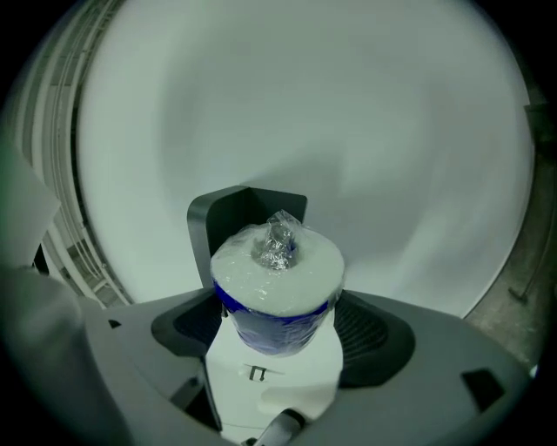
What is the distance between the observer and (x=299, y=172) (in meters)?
0.150

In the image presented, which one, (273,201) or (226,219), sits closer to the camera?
(226,219)

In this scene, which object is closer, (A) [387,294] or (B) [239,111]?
(B) [239,111]

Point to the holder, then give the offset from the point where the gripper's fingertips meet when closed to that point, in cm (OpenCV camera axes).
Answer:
(248, 213), offset (-3.5, -6.7, 7.3)

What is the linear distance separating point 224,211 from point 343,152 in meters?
0.143

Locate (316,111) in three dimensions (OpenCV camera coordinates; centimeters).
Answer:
(4.2, -12.4, 11.8)

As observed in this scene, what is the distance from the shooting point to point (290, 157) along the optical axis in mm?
144

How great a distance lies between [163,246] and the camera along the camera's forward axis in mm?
258

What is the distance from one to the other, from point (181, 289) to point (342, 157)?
49.9 cm

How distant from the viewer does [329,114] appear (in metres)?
0.117

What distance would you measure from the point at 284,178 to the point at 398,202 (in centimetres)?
15.5

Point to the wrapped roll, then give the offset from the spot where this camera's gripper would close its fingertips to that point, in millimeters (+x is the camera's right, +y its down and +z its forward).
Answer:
(277, 283), offset (6, -25, -48)

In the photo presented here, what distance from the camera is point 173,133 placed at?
0.149m

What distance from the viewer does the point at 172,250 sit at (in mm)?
253

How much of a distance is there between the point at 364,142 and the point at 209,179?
0.677 ft

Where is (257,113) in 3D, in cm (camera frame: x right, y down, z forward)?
(-2.6, -13.0, 12.8)

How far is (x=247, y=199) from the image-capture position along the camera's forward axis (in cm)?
17.0

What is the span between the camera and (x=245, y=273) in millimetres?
63

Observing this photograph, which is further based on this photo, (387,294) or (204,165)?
(387,294)
